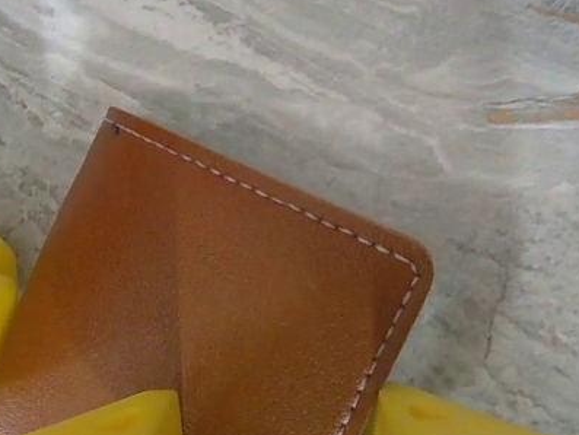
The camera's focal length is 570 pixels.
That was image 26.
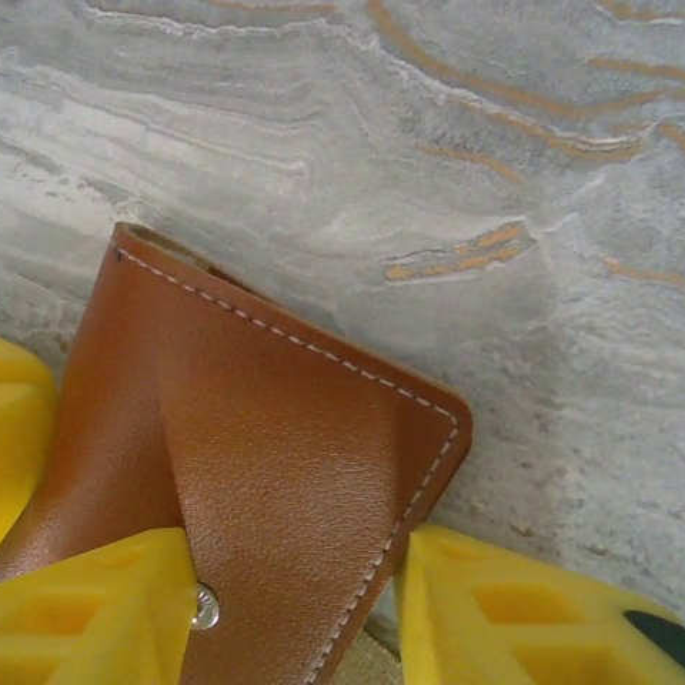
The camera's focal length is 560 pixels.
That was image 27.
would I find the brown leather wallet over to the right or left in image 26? Left
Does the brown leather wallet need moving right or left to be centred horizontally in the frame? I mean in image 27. Right
